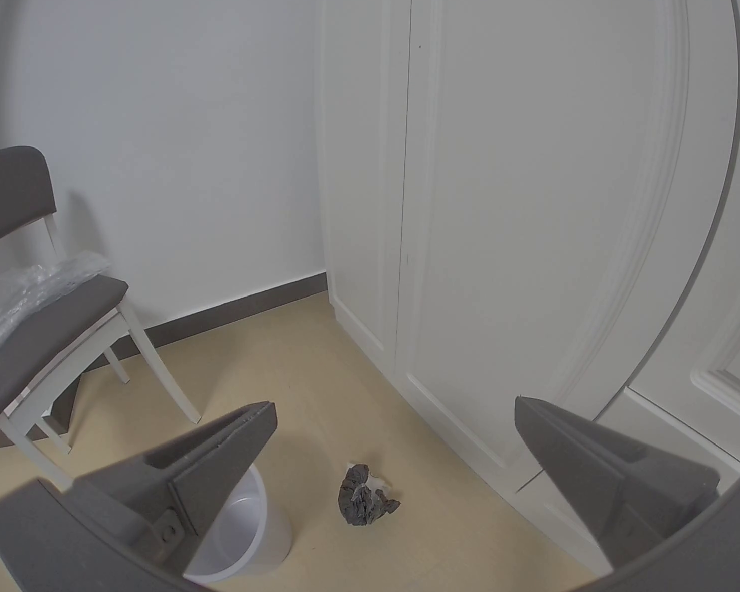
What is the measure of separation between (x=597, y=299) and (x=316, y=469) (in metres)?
0.639

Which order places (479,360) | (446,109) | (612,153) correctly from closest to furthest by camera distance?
(612,153) → (446,109) → (479,360)

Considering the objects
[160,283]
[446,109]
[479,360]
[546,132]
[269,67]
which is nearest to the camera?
[546,132]

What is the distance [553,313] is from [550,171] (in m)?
0.159

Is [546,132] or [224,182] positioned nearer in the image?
[546,132]

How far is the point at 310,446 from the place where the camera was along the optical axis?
59.5 cm

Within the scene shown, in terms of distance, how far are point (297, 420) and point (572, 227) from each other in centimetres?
72.2

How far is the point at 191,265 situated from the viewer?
80.3 centimetres

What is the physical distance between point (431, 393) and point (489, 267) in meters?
0.349

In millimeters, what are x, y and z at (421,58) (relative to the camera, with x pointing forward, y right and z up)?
(275, 68, 336)

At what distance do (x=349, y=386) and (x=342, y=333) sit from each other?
0.764 ft

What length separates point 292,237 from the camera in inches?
37.77

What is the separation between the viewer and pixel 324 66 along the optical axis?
487 mm

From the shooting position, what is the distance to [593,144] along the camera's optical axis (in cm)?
15.9

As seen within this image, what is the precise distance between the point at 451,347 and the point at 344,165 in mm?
456

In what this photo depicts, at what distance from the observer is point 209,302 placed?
90.2 centimetres

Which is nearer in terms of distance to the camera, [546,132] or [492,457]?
[546,132]

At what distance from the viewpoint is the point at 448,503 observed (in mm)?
467

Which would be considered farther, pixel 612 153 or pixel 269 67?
pixel 269 67

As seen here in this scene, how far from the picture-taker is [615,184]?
156 millimetres

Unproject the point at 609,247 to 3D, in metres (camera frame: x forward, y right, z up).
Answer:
(0.180, 0.224, 0.042)

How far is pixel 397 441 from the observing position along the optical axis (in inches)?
23.80

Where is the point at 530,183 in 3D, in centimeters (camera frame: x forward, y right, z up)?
(23.1, 17.1, 11.9)
